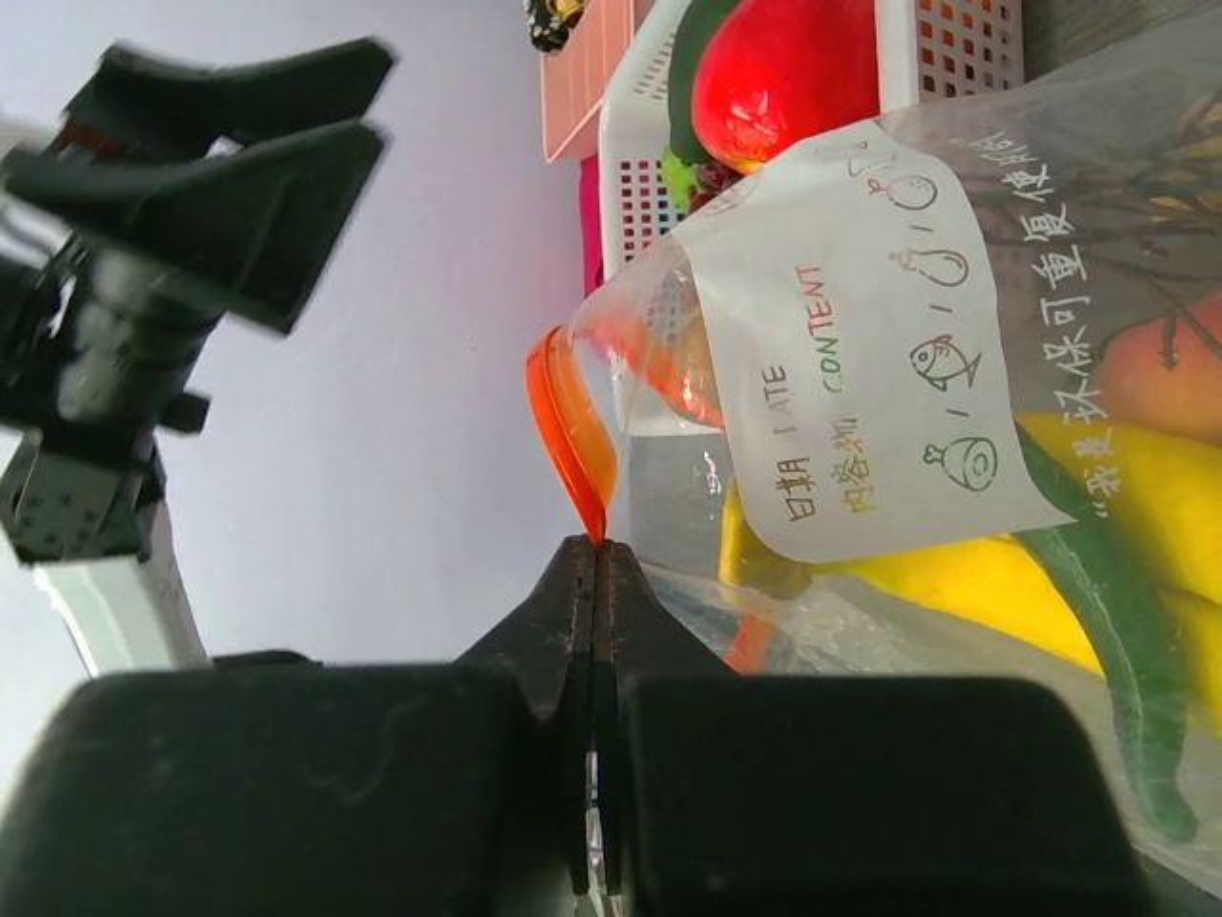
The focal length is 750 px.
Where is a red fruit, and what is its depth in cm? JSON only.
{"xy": [787, 75], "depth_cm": 27.1}
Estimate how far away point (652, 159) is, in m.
0.572
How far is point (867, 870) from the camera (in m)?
0.030
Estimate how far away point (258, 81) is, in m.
0.325
